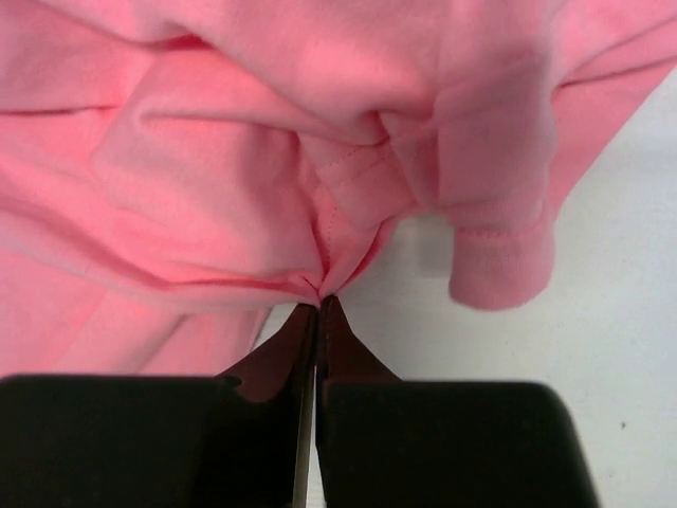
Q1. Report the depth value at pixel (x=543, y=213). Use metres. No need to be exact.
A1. Its depth is about 0.10 metres.

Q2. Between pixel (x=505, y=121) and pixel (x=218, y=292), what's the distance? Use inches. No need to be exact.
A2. The distance is about 4 inches.

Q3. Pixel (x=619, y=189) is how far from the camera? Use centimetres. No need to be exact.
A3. That's 13 centimetres.

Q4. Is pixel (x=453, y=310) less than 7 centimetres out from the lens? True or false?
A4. false

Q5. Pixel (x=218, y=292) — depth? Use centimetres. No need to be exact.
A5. It's roughly 14 centimetres from the lens.

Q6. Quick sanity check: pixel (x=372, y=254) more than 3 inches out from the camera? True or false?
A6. true

